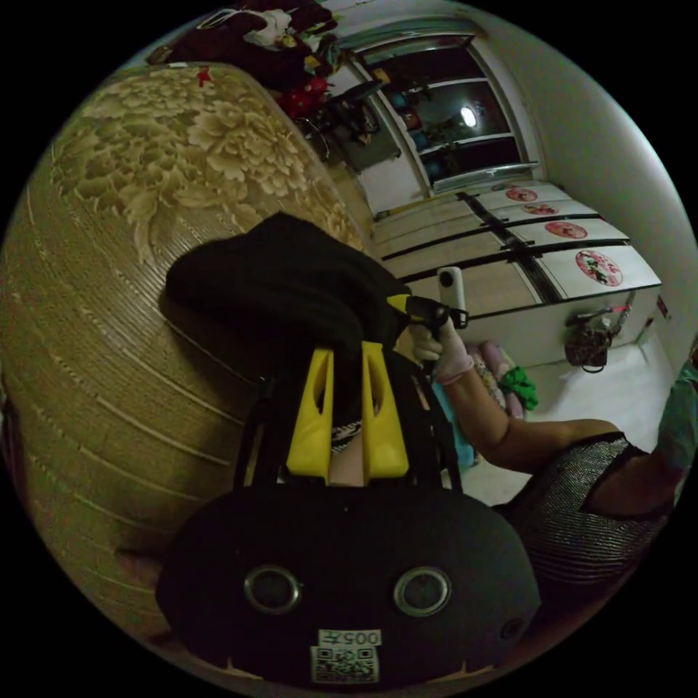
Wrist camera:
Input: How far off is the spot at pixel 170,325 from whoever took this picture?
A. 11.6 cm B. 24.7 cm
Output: B
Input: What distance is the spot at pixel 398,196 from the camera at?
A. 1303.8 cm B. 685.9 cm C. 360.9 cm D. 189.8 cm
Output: C
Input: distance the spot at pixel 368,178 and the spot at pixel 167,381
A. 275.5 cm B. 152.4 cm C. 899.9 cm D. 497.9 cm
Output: D
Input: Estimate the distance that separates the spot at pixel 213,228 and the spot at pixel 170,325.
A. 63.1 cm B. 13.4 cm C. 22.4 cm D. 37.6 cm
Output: C
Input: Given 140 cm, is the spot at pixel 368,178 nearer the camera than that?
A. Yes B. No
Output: B
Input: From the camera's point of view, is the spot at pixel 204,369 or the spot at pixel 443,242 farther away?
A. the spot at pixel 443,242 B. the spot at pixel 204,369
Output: A
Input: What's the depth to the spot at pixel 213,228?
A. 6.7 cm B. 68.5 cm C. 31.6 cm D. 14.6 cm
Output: C
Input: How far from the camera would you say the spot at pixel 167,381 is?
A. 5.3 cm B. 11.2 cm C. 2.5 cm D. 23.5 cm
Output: D
